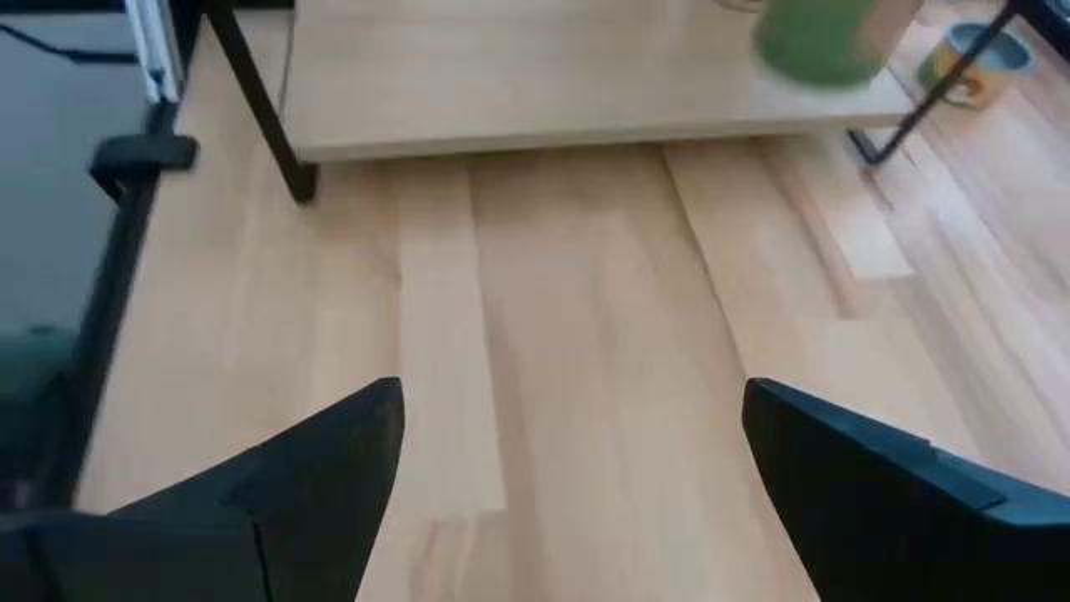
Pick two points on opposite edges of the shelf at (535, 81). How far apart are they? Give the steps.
Actual size ≈ 40.0 cm
Endpoints: (290, 81), (898, 81)
Size in pixels = 898 - 290 = 608 px
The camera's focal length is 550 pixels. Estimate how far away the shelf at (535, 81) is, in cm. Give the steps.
Depth = focal length * actual size / size in pixels = 550 * 40.0 / 608 = 36.2 cm
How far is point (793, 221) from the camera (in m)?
0.36
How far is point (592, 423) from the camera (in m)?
0.28
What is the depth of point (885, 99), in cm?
35.7
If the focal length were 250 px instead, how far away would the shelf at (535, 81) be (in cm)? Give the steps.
Depth = focal length * actual size / size in pixels = 250 * 40.0 / 608 = 16.4 cm
